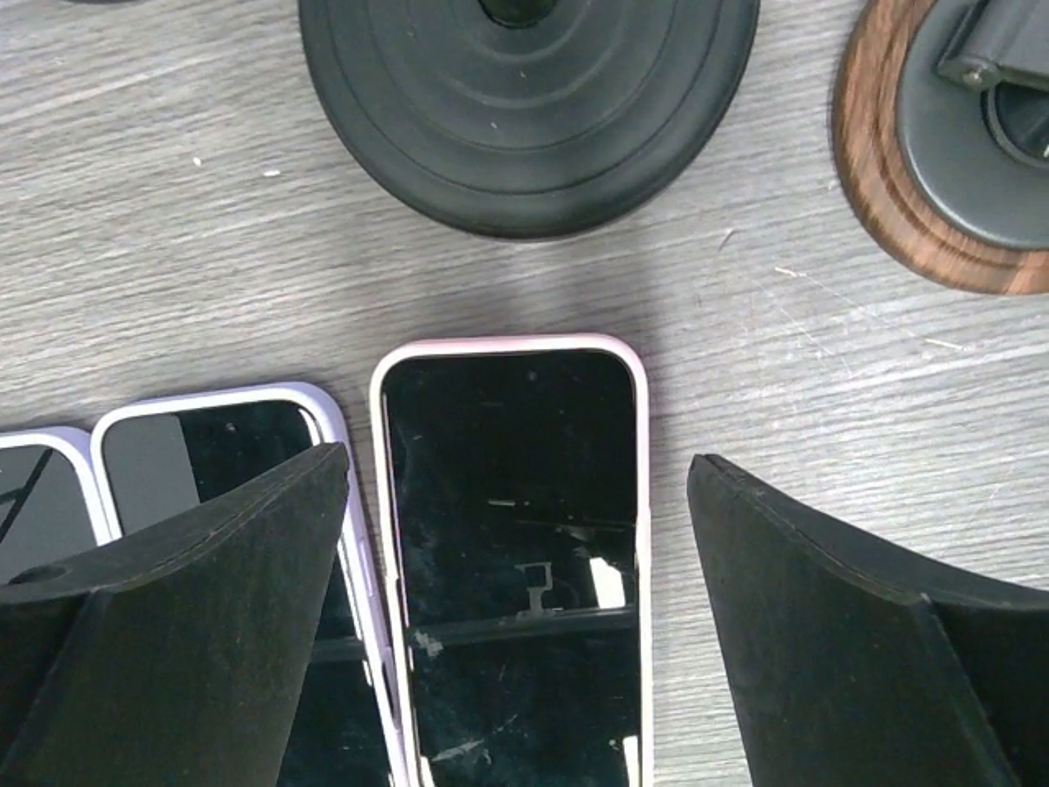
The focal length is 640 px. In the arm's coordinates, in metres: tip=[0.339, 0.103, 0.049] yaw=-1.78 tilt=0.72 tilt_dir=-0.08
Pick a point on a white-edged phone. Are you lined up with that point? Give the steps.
White-edged phone: at (512, 441)
Spot straight below the gripper: (526, 446)
Error right in the picture: about -0.004 m
Error up in the picture: about 0.001 m
Picture right, in the arm's axes = (cos(yaw), sin(yaw)) = (cos(-1.78), sin(-1.78)) = (-0.208, -0.978)
Picture up, in the arm's axes = (-sin(yaw), cos(yaw)) = (0.978, -0.208)
Move = error right * picture right + error up * picture up = -0.004 * (-0.208, -0.978) + 0.001 * (0.978, -0.208) = (0.002, 0.004) m
Goal = tip + move = (0.339, 0.103) + (0.002, 0.004) = (0.341, 0.107) m
Distance to move = sqrt(0.002^2 + 0.004^2) = 0.004 m
Lined up (within 0.02 m)? 0.004 < 0.02, so yes
